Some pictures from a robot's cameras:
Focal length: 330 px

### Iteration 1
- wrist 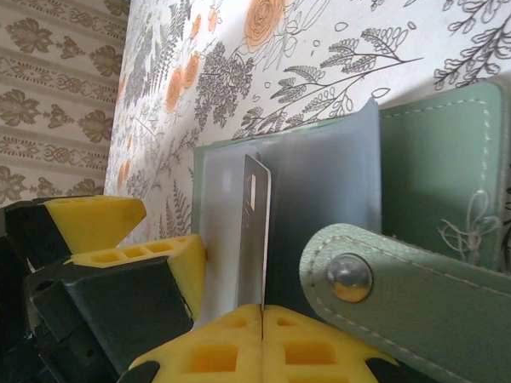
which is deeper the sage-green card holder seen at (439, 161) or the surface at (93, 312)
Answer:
The surface at (93, 312)
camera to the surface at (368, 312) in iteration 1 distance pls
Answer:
About 6.2 cm

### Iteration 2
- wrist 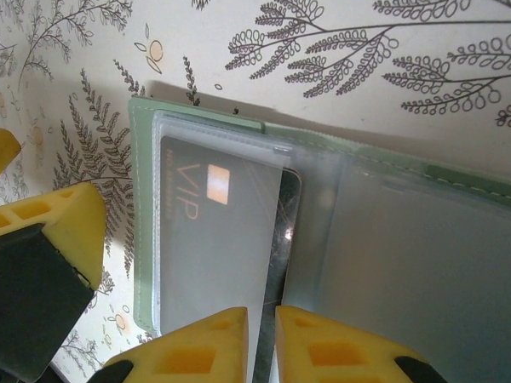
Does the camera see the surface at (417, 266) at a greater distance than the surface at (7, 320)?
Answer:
No
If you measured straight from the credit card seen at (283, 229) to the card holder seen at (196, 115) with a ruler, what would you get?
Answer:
About 5.0 cm
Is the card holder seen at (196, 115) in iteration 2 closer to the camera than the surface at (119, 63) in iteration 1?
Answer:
Yes
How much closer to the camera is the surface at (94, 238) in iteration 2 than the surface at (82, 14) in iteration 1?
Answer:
54.3 cm
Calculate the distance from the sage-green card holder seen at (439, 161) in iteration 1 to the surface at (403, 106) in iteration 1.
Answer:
About 2.0 cm
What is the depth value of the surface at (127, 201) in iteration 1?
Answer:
About 24.0 cm
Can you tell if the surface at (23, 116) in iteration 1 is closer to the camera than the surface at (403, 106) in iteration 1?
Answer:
No
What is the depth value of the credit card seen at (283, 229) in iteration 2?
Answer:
About 10.0 cm
